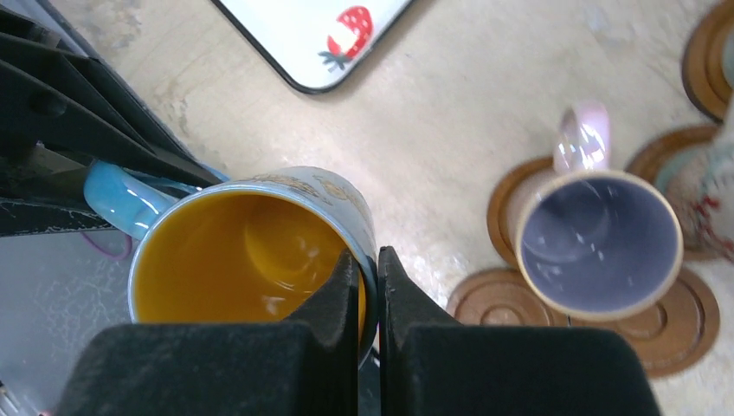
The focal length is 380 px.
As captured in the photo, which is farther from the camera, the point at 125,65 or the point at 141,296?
the point at 125,65

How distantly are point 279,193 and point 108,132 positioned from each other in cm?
6.5

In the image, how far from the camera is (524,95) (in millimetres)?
326

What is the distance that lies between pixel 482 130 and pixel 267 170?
227 millimetres

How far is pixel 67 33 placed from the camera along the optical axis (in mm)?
454

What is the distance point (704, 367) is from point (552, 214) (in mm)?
184

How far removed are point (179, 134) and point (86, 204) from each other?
331 mm

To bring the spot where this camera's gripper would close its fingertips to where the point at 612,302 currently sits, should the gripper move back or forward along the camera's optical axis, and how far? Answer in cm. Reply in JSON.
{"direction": "forward", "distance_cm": 7.2}

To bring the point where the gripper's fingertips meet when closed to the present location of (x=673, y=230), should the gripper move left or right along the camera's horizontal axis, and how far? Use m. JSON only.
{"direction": "right", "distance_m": 0.164}

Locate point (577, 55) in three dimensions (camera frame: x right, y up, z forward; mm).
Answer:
(170, 132, 311)

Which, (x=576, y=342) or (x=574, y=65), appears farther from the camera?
(x=574, y=65)

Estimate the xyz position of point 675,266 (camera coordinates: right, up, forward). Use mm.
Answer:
(164, -28, 202)

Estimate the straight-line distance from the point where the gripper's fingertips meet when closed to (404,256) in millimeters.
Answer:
232

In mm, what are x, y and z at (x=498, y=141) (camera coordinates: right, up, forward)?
(112, 65, 338)

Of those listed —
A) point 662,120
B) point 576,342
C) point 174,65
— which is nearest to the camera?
point 576,342

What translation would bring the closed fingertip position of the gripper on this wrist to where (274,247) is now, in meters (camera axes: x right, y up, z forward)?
(-0.049, -0.002, 0.041)

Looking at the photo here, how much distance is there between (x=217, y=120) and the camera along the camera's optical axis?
41.7 cm

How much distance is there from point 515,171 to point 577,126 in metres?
0.106

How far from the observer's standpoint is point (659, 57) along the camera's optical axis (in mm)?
295

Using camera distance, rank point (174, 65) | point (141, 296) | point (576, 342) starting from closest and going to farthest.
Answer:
point (576, 342), point (141, 296), point (174, 65)

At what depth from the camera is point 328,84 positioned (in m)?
0.364

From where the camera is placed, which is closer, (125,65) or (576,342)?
(576,342)

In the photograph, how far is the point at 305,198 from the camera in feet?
0.404

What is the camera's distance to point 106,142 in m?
0.130

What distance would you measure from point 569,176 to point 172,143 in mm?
209

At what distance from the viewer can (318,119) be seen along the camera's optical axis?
38.3cm

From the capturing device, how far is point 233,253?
175mm
